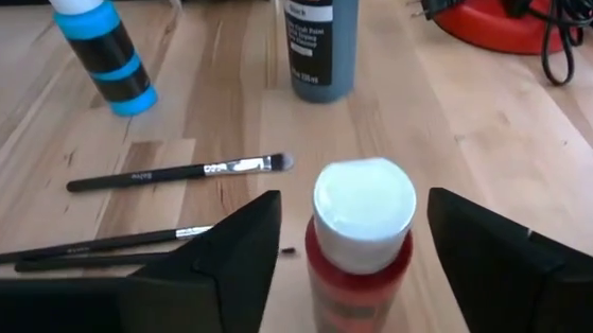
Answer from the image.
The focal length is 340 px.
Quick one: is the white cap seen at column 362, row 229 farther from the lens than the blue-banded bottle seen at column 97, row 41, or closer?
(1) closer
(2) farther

1

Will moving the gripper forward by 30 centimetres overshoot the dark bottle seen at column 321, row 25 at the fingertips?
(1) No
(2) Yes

2

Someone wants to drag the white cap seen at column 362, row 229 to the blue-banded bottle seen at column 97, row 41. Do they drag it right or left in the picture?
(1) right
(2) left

2

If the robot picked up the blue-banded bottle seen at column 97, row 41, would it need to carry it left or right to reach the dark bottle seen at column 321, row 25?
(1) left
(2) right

2

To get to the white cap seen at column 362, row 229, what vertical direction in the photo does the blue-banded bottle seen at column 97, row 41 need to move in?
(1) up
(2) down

2

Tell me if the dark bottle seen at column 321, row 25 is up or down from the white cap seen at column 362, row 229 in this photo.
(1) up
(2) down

1

